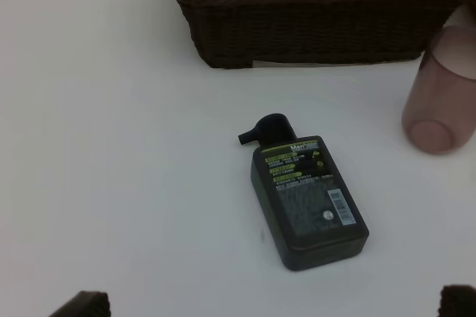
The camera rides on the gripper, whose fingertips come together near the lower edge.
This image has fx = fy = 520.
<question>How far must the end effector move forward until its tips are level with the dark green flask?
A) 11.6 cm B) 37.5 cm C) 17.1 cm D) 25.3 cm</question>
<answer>D) 25.3 cm</answer>
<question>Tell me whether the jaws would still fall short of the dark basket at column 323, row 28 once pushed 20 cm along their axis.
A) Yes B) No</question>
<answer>A) Yes</answer>
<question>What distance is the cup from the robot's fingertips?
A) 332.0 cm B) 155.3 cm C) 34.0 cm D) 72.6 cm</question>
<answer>C) 34.0 cm</answer>
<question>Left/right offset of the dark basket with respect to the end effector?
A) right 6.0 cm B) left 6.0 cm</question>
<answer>A) right 6.0 cm</answer>
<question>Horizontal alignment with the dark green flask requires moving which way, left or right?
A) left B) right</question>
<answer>B) right</answer>
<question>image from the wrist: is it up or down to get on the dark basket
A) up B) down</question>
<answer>A) up</answer>
